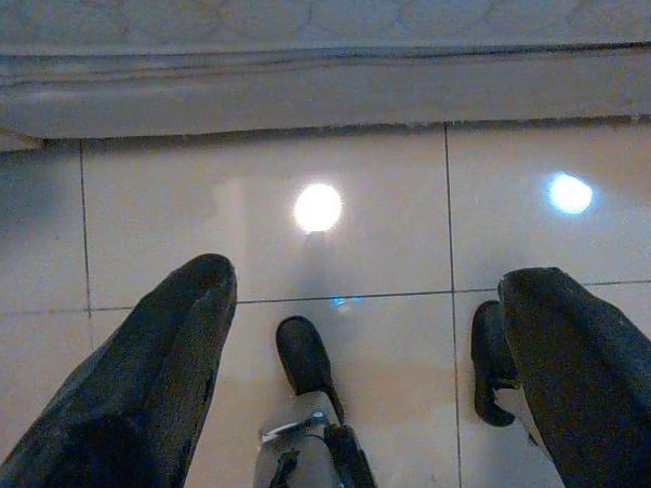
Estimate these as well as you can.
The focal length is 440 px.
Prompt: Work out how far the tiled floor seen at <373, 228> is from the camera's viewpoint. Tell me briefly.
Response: 26.6 inches or so.

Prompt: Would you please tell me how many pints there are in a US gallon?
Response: Eight pints

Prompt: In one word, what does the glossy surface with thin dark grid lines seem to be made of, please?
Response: Ceramic

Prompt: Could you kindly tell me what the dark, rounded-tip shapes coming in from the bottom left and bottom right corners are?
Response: They are the fingers of the gripper.

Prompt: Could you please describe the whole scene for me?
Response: The view looks down on a shiny, pale tiled floor with bright lights reflected in it. Two dark gripper fingers reach in from the lower corners, and a dark shoe and part of another dark object can be seen between them. Along the top is the edge of something pale with a quilted-looking pattern.

